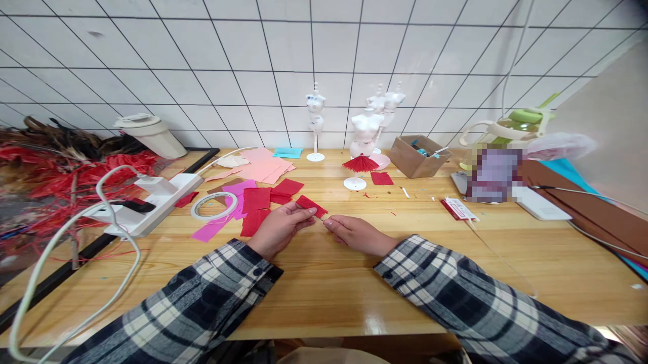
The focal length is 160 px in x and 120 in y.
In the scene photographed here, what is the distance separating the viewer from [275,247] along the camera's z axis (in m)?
0.250

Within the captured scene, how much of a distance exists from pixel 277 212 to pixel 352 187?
0.222 metres

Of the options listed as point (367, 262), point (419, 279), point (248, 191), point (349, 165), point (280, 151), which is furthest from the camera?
point (280, 151)

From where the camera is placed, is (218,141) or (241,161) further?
(218,141)

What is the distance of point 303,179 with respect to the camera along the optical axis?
457 mm

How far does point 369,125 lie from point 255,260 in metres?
0.328

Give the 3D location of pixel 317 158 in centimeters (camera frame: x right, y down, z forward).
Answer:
(-4.2, -11.9, 54.3)

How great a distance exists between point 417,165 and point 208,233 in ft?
1.744

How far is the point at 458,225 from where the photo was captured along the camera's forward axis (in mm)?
347

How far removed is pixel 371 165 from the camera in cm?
34.6

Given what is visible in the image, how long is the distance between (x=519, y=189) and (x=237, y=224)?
0.638 metres

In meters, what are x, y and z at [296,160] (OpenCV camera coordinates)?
(-0.112, -0.108, 0.537)

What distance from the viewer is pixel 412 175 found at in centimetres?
45.7

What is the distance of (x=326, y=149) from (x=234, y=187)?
0.362 m

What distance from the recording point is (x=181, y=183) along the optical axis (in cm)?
39.1

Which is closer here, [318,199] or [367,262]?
[367,262]

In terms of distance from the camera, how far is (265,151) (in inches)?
22.22

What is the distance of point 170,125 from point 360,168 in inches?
24.68

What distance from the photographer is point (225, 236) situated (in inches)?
12.39

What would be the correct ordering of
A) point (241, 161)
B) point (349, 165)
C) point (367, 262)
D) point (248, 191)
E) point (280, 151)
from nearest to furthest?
point (367, 262) → point (349, 165) → point (248, 191) → point (241, 161) → point (280, 151)

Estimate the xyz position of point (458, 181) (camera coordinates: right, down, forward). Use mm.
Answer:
(370, -13, 452)

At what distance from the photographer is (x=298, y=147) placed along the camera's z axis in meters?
0.604
